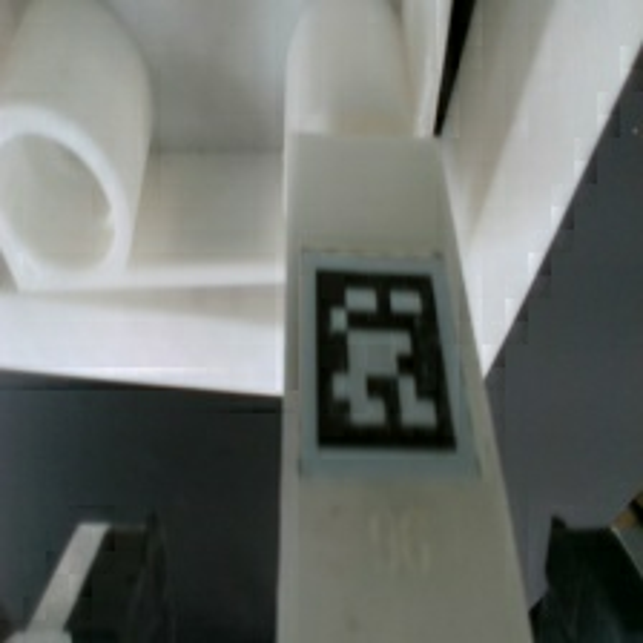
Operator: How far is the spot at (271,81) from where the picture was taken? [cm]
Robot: 12.1 centimetres
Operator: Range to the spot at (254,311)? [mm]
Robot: 125 millimetres
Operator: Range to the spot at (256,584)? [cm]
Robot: 29.0 centimetres
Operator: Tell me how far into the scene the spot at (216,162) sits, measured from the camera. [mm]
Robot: 129 millimetres
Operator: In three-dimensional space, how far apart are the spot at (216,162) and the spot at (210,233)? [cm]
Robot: 1.4 centimetres
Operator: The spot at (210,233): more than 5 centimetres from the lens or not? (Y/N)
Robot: Y
